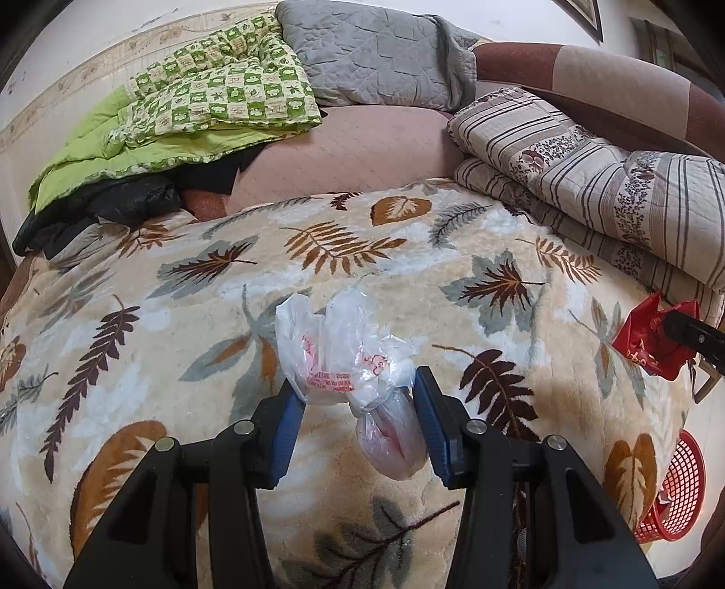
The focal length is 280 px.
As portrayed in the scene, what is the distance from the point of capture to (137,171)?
355 millimetres

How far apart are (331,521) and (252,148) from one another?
0.602 meters

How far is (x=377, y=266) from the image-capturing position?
0.331 m

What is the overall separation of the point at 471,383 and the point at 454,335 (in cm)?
5.6

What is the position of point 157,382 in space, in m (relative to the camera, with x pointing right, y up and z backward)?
(-0.173, -0.069, -0.185)

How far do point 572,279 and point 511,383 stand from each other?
9.49 inches

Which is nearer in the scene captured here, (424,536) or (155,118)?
(424,536)

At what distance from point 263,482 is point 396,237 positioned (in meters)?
0.369

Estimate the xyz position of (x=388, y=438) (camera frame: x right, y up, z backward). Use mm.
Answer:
(10, -49, -91)

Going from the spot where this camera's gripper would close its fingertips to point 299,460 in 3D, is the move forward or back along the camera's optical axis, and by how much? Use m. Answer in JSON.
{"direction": "forward", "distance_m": 0.022}

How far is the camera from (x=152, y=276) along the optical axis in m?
0.310

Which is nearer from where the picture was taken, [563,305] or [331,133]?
[563,305]

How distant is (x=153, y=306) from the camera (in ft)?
0.856

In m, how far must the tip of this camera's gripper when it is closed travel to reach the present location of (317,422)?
0.073

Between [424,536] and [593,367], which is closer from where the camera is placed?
[424,536]

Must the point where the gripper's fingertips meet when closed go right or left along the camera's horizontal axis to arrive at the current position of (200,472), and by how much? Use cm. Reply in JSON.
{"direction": "left", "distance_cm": 4.3}

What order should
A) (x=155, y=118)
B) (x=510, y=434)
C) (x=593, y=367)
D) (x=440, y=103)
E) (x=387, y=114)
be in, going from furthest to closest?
(x=440, y=103) → (x=387, y=114) → (x=155, y=118) → (x=593, y=367) → (x=510, y=434)

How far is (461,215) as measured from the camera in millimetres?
466

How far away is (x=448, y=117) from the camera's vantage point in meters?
0.673

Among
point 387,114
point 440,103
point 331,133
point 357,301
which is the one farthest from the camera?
point 440,103

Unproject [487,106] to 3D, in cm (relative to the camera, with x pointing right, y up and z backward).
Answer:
(32.2, 49.6, -52.7)

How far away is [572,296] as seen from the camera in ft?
0.955

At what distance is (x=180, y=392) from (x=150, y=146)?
0.495m

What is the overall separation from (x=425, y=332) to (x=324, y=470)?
0.493ft

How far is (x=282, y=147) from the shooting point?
1.655 feet

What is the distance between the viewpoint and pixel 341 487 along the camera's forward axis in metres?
0.139

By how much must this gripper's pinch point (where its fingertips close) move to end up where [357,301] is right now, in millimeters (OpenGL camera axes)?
(-1, 35, 23)
